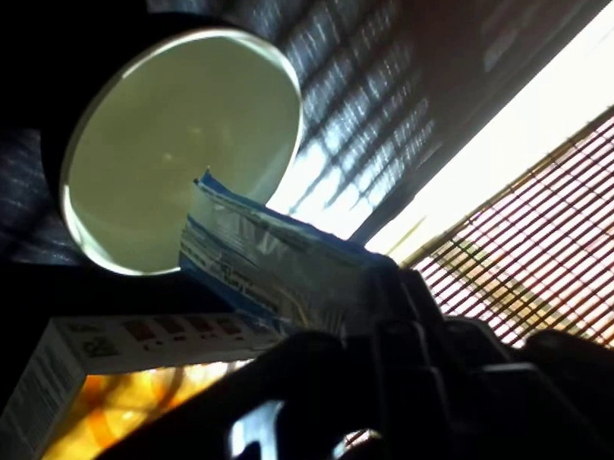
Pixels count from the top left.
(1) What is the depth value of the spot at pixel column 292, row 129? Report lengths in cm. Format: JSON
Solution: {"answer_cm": 26.4}
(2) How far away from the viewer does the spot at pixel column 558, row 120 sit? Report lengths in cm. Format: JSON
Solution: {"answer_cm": 116.8}
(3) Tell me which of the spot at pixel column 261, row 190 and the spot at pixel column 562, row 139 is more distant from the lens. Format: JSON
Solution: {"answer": "spot at pixel column 562, row 139"}
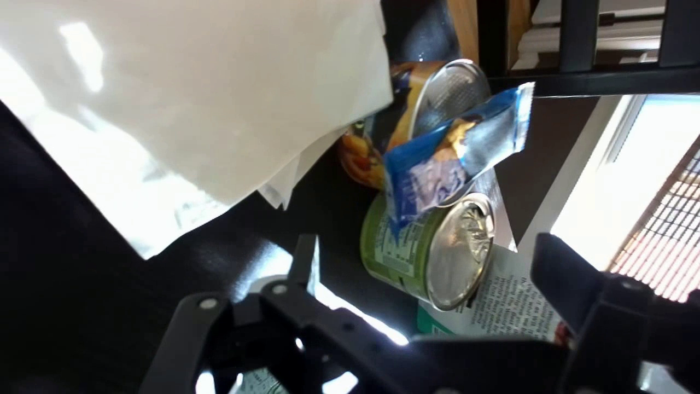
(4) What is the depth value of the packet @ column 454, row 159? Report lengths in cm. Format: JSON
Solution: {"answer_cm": 21.6}
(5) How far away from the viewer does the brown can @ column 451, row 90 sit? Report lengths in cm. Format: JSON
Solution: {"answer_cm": 22.3}
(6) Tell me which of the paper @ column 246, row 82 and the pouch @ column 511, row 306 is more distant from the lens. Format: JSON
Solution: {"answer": "pouch"}
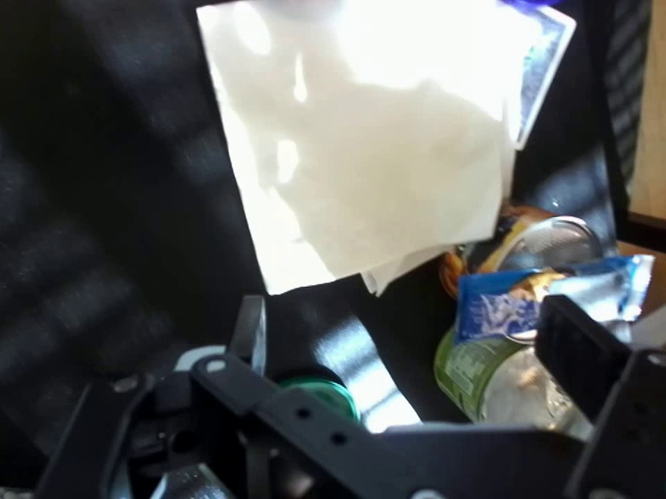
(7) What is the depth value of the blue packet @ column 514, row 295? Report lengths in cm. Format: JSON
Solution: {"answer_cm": 30.2}
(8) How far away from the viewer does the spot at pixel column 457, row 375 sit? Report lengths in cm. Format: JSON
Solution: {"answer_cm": 36.2}
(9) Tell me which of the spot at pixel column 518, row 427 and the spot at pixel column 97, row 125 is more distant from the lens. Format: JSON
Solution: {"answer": "spot at pixel column 97, row 125"}
